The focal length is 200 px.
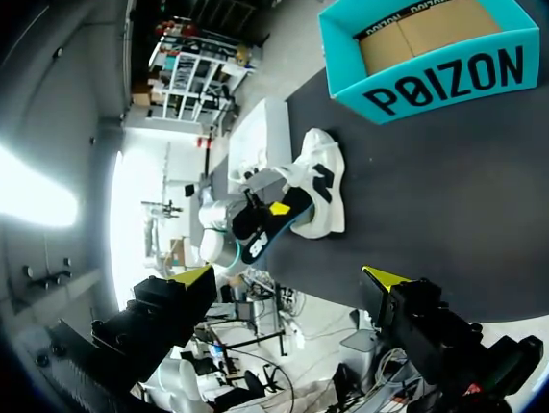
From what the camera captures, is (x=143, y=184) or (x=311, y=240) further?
(x=143, y=184)

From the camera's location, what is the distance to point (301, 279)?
61.8 cm

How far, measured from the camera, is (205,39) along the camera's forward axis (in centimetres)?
235.2

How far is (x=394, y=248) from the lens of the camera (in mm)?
358

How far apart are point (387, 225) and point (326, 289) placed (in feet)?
0.850

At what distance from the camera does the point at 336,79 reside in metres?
0.320

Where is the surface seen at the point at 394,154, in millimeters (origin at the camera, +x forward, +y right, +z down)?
(360, 248, -107)

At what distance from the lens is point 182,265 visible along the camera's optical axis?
3916mm

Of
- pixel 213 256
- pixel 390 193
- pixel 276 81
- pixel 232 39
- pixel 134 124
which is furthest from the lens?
pixel 134 124

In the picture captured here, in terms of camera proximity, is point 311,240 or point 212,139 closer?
point 311,240

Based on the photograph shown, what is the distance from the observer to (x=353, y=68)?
1.172ft

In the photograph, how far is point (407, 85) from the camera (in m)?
0.226

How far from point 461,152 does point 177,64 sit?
3830 millimetres

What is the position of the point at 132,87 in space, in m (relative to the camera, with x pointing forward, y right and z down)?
(3.277, -3.411, -2.705)

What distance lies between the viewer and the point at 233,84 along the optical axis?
3.568m

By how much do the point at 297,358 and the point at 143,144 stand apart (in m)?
5.249

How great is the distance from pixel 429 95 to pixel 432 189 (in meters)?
0.170

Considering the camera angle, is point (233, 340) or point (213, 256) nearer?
point (213, 256)

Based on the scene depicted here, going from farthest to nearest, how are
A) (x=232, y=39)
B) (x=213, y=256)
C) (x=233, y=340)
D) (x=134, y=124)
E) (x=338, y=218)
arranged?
(x=134, y=124) → (x=232, y=39) → (x=233, y=340) → (x=213, y=256) → (x=338, y=218)

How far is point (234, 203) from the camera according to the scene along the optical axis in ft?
1.887

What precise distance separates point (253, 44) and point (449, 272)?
4.017 m

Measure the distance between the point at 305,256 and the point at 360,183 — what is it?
284 millimetres

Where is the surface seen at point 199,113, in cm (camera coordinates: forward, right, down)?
(450.6, -192.6, -231.3)
